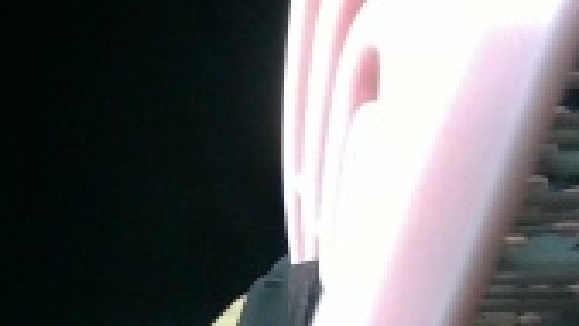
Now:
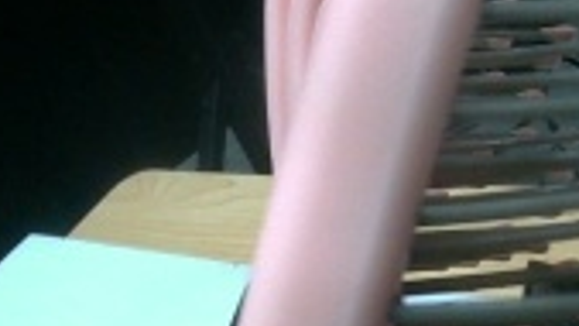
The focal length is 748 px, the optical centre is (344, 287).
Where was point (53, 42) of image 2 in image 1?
[180, 158]
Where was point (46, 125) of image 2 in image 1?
[171, 227]
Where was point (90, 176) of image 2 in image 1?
[205, 270]
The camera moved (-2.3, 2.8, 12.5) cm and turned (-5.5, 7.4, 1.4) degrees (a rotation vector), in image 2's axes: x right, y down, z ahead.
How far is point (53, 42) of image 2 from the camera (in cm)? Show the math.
In image 1: (180, 158)
Lens distortion: small
Without the rotation = (180, 158) rotated by (5.5, -7.4, -1.4) degrees = (66, 81)
Disparity in y = 81 - 42 = 39 px
Pixels from centre = 81 - 287 = -206 px
Depth = (focal length * move down - pixels from centre * move ahead) / disparity = (748 * 2.8 - (-206) * 12.5) / 39 = (2094.4 - (-2575)) / 39 = 4669.4 / 39 = 119.7 cm
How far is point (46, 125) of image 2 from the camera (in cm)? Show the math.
In image 1: (171, 227)
Lens distortion: small
Without the rotation = (171, 227) rotated by (5.5, -7.4, -1.4) degrees = (60, 156)
Disparity in y = 156 - 125 = 31 px
Pixels from centre = 156 - 287 = -131 px
Depth = (focal length * move down - pixels from centre * move ahead) / disparity = (748 * 2.8 - (-131) * 12.5) / 31 = (2094.4 - (-1637.5)) / 31 = 3731.9 / 31 = 120.4 cm
